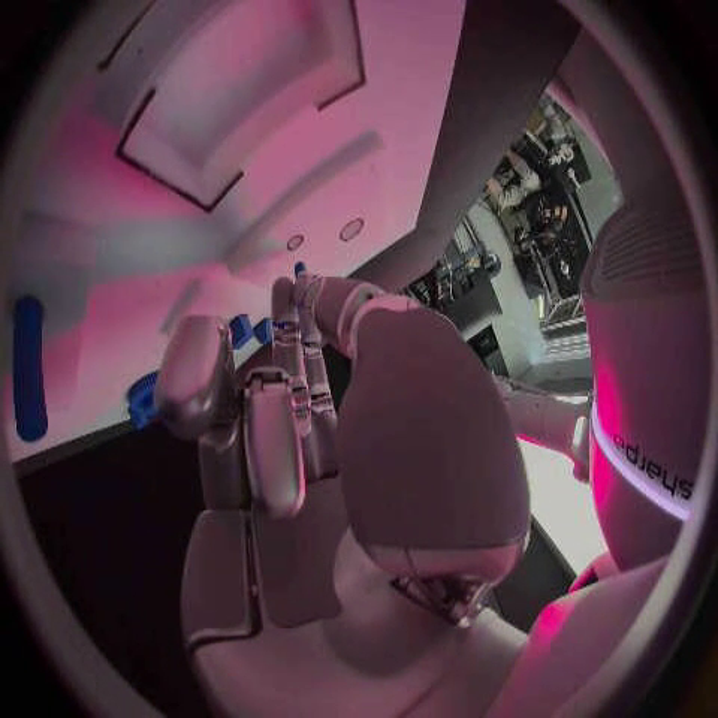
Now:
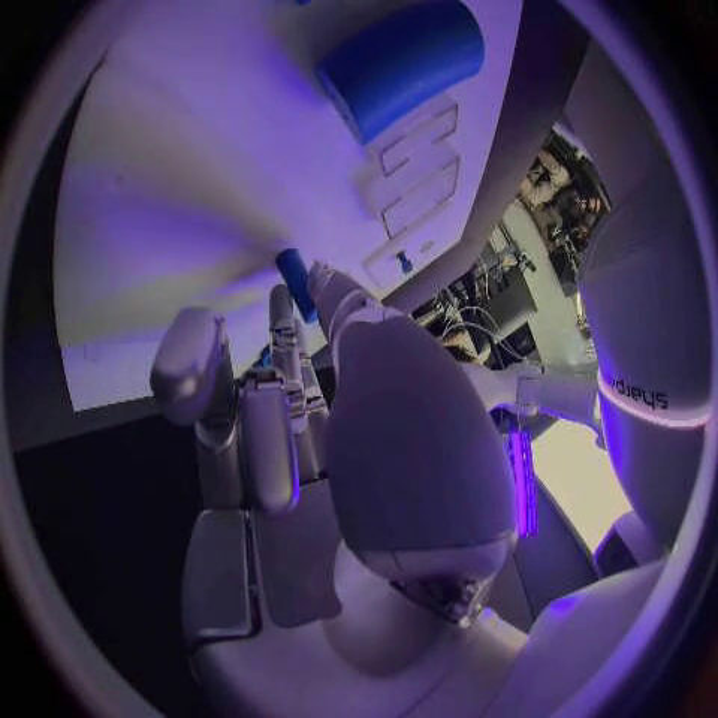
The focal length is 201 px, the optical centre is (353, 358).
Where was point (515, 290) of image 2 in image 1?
[479, 292]
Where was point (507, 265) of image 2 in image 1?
[472, 266]
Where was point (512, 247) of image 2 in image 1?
[478, 248]
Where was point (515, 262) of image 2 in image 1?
[479, 263]
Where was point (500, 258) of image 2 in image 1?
[465, 258]
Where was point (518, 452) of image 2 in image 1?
hidden
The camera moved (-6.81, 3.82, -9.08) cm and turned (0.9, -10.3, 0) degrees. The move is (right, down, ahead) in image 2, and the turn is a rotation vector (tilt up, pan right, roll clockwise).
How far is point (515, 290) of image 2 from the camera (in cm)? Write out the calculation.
In image 1: (479, 292)
Lens distortion: too large to triangulate
Depth ≈ 124.6 cm
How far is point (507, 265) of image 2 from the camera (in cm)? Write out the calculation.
In image 1: (472, 266)
Lens distortion: too large to triangulate
Depth ≈ 129.0 cm
